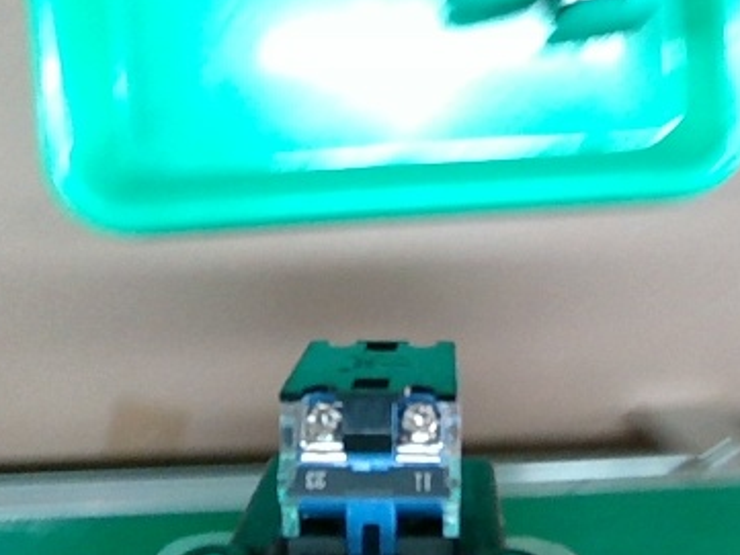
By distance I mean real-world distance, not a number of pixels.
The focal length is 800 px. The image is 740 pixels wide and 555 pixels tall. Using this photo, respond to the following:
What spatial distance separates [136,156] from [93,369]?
85 mm

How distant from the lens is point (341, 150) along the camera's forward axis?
301 millimetres

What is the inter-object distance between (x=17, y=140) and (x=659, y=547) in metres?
0.27

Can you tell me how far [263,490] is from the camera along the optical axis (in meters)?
0.15

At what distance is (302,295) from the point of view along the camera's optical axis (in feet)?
1.02

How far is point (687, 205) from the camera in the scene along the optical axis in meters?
0.30

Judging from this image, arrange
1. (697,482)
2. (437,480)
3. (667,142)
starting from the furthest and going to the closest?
(667,142), (697,482), (437,480)

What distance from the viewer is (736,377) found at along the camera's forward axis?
1.006 feet

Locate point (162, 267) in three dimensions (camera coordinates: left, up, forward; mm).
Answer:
(79, 5, 314)

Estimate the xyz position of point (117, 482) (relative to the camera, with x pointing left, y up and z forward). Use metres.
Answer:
(0.078, -0.064, 0.261)

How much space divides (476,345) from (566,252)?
0.165 ft

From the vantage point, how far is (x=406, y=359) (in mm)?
145

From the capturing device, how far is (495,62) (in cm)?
29.4

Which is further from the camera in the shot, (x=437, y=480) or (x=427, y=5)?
(x=427, y=5)

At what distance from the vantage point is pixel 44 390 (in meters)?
0.32

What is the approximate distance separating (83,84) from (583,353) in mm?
213

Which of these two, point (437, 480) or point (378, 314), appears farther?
point (378, 314)

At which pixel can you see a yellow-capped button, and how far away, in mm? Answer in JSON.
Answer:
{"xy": [363, 515], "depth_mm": 126}
